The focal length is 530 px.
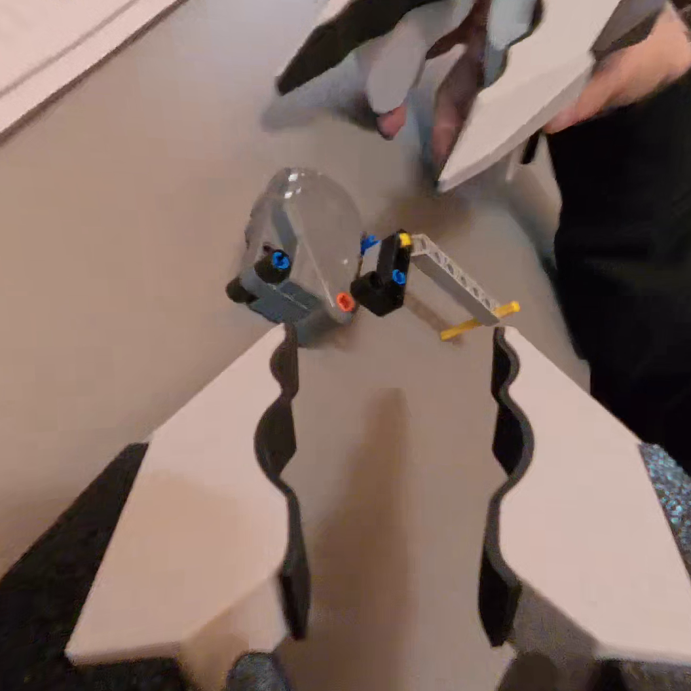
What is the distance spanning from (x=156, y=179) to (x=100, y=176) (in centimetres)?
1.6

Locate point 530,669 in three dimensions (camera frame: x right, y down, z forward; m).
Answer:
(0.021, 0.037, 0.056)

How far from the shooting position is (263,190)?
194mm

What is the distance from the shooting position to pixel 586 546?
70 mm

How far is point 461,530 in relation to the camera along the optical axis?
0.669ft

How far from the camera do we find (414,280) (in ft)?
0.782

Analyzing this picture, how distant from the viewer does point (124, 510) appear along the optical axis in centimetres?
8.2

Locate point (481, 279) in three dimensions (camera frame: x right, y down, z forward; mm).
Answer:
(75, -34, 283)

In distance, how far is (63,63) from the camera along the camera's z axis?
15.6 centimetres

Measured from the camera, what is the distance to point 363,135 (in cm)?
24.8

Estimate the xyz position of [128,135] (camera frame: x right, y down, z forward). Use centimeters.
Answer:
(-6.1, -5.9, 16.4)

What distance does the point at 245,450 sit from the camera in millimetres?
92

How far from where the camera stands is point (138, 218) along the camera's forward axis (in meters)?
0.157
